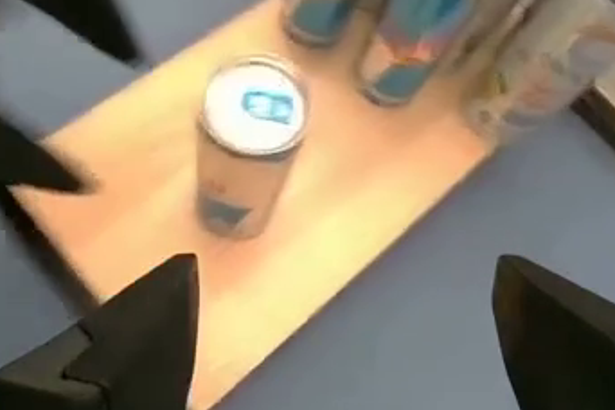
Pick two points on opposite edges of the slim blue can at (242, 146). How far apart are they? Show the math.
Real span: about 4.4 cm
Opposite edges: (198, 143), (296, 150)
Span in pixels = sqrt((296 - 198)^2 + (150 - 143)^2) = 98 px
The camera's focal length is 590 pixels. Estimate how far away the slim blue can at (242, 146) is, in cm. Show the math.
Depth = focal length * real span / span in pixels = 590 * 4.4 / 98 = 26.5 cm
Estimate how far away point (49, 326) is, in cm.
36.9
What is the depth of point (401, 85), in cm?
39.8
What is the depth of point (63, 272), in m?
0.364
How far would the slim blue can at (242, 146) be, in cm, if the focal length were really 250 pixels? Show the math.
Depth = focal length * real span / span in pixels = 250 * 4.4 / 98 = 11.2 cm
